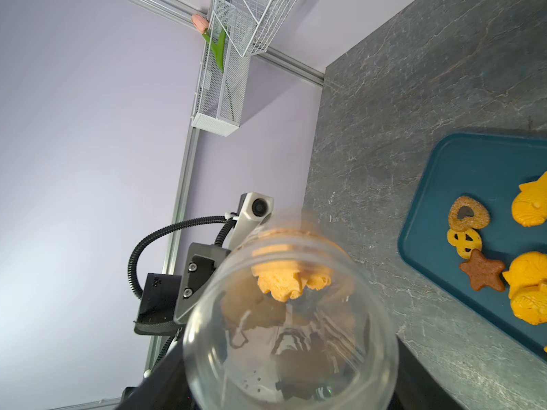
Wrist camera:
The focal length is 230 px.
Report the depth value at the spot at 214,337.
about 73 mm
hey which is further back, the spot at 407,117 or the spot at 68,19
the spot at 68,19
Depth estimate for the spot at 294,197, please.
about 795 mm
